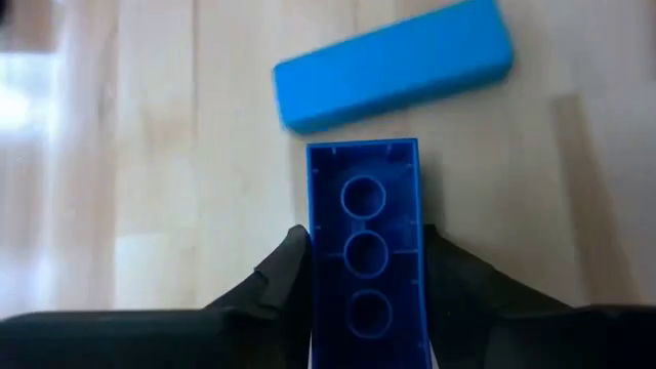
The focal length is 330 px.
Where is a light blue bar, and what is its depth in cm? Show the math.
Location: (395, 66)
Endpoints: (278, 108), (508, 32)
Size in the image = sqrt((508 - 278)**2 + (108 - 32)**2) = 242 px
Actual size ~ 7.2 cm
Distance from the camera = focal length * actual size / size in the image = 330 * 7.2 / 242 = 9.8 cm
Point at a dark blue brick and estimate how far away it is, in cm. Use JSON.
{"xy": [365, 256], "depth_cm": 9.2}
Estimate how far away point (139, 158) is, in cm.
14.3
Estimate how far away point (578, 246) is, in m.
0.095
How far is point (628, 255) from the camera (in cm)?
9.2
